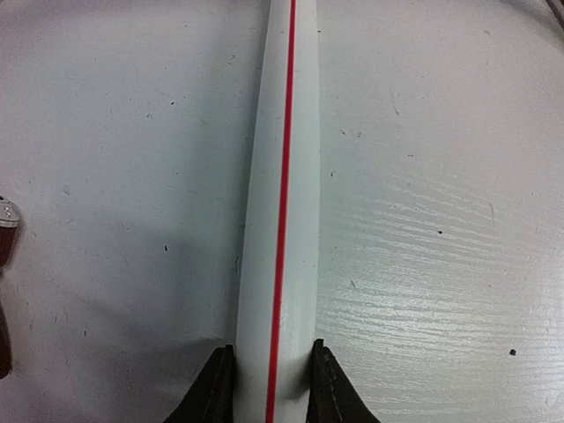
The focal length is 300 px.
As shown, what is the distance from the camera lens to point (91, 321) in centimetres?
10.2

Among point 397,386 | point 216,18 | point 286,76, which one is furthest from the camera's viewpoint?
point 216,18

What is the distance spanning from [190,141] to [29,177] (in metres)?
0.096

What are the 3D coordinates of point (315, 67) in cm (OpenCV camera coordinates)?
(2.1, -7.0, 14.0)

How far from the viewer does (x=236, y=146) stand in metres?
0.127

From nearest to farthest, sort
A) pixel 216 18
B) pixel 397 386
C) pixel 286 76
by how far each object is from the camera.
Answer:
pixel 397 386 < pixel 286 76 < pixel 216 18

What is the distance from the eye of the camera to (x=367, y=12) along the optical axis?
0.520 ft

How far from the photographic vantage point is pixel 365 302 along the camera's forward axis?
105 millimetres

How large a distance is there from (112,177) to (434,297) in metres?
0.148

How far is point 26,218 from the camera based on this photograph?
11.7 centimetres

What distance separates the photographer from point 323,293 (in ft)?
0.350

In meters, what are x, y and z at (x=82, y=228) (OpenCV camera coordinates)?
(-0.086, 0.010, 0.115)

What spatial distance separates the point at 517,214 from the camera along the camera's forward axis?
0.378 feet

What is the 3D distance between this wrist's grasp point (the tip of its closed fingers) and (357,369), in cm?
3.2

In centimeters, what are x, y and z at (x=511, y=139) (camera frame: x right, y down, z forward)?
(13.2, -3.7, 12.9)

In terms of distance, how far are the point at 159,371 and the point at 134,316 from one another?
0.077 feet

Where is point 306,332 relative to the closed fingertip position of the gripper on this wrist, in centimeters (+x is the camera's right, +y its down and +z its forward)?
(1.0, -1.0, 0.0)

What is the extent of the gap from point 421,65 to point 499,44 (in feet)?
0.304

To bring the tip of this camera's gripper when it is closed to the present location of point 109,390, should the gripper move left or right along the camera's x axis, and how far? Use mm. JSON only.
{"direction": "left", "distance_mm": 67}

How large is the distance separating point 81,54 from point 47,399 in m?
0.201

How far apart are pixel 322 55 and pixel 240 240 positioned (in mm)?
104

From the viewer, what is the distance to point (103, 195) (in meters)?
0.120

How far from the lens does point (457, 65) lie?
0.145 m

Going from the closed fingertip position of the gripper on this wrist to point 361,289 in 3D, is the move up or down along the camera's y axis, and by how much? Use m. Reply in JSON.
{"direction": "up", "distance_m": 0.020}

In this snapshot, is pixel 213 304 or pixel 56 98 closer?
pixel 213 304

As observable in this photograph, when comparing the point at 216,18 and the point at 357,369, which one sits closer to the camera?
the point at 357,369

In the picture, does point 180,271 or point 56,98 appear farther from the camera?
point 56,98
